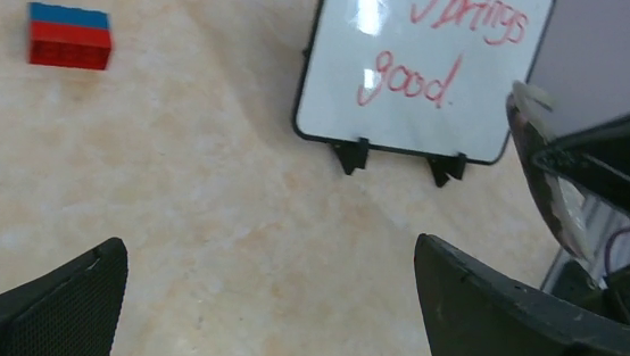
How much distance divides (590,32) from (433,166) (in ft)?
1.10

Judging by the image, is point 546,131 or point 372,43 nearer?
point 546,131

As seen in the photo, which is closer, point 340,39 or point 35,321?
point 35,321

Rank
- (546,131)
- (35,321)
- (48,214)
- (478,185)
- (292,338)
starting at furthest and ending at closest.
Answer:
(478,185) → (292,338) → (546,131) → (48,214) → (35,321)

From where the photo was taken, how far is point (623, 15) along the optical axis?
0.69 metres

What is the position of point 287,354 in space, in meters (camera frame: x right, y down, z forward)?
(-0.023, 0.141, 0.390)

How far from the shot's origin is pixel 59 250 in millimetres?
332

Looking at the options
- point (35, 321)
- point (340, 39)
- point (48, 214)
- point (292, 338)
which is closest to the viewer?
point (35, 321)

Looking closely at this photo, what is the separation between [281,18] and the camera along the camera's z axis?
58.0 cm

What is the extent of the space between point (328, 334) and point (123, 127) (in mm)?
247

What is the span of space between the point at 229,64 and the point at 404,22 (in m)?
0.18

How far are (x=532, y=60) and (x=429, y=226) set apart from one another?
23.2cm

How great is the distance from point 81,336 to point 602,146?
34.5 cm

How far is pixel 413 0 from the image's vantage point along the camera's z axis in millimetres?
483

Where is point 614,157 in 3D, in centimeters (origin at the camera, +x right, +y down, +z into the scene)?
(19.7, -1.3, 34.1)

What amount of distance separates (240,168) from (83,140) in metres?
0.14

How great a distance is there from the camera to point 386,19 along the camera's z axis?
47.5cm

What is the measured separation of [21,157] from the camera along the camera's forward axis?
34.6cm

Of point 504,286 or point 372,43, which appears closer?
point 504,286

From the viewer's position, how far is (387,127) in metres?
0.52

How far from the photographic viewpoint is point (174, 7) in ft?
1.64

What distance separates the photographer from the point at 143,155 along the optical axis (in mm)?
403

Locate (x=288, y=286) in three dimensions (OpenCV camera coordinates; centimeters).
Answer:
(-2.4, 9.2, 41.9)
